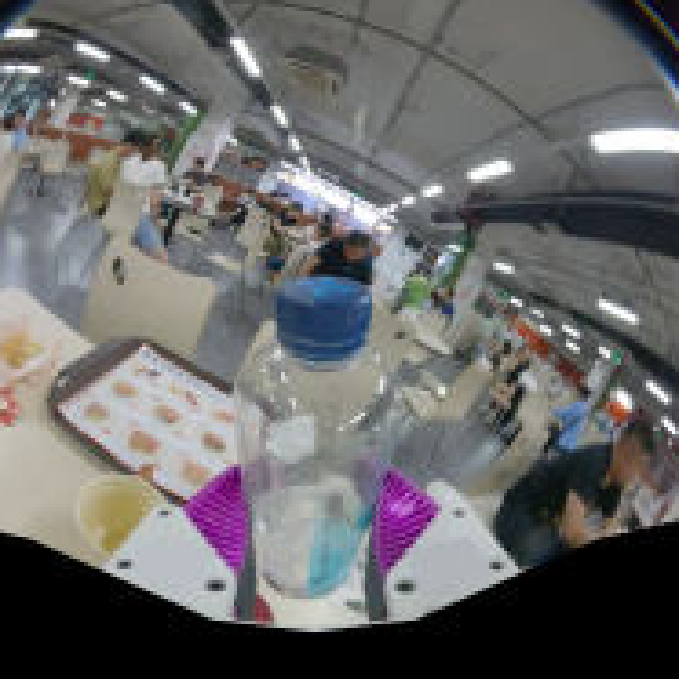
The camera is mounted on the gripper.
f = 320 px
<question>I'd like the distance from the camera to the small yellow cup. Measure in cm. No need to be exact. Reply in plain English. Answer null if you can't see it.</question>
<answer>About 22 cm from the camera.</answer>
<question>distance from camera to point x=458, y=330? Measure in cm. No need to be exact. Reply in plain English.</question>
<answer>I'd say 654 cm.</answer>
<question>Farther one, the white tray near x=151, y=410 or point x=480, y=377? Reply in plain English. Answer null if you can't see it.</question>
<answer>Point x=480, y=377 lies farther out.</answer>
